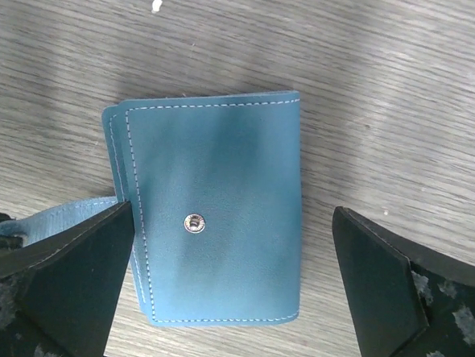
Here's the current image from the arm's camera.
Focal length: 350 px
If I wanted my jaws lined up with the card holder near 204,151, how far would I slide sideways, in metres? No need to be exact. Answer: left 0.01
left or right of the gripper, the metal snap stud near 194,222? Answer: left
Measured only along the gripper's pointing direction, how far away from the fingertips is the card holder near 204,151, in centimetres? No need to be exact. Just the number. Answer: 1
